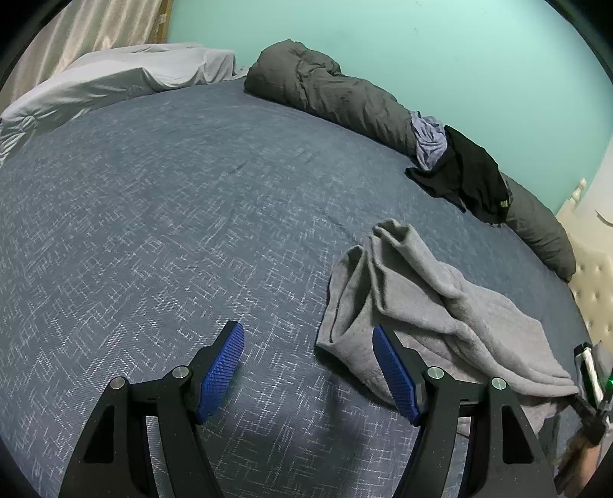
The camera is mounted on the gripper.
Need to know the nearer one: pixel 150,103 or pixel 256,354. Format: JSON
Answer: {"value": "pixel 256,354"}
Assess if pixel 439,162 is at a larger distance from the camera than pixel 244,321. Format: JSON
Answer: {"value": true}
How far is pixel 398,366 from where the picture was taken (cm)? Round it. Format: JSON
Answer: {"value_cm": 8}
Does pixel 479,238 lie beyond 90 cm of the camera? Format: JSON
Answer: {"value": false}
